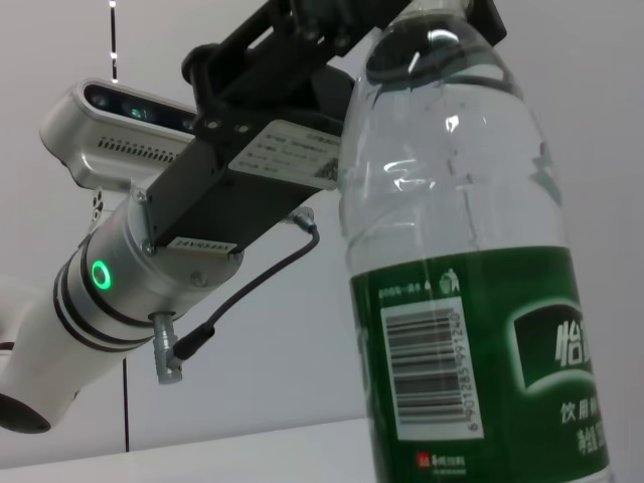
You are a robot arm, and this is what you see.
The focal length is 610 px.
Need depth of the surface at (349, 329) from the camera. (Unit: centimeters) Approximately 82.5cm.
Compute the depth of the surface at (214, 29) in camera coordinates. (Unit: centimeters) Approximately 75.7cm.
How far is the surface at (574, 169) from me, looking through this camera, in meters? Approximately 0.586m.
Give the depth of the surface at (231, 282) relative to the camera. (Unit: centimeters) Approximately 76.6cm.
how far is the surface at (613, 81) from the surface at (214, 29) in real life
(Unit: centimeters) Approximately 46.2cm.
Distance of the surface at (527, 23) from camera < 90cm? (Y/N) Y.
